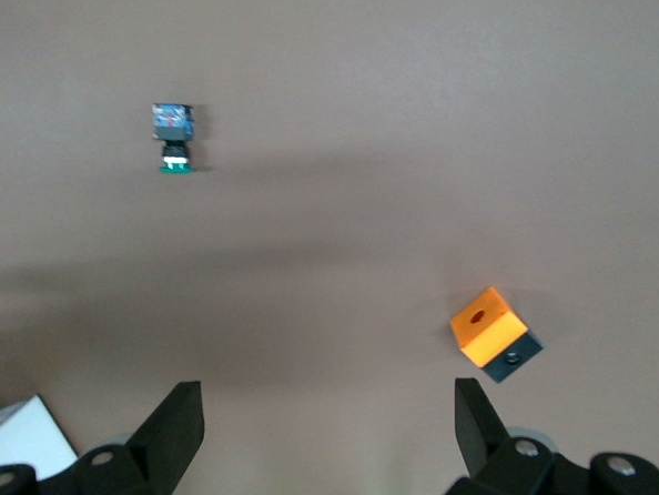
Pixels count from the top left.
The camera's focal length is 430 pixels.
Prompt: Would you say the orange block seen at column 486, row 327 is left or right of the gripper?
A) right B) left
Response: A) right

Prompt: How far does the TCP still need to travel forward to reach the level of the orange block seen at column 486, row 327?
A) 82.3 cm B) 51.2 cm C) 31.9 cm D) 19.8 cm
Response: C) 31.9 cm

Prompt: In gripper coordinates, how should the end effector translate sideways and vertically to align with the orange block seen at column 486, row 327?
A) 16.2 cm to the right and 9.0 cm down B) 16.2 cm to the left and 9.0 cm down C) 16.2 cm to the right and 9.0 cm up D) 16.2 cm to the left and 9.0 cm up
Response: A) 16.2 cm to the right and 9.0 cm down

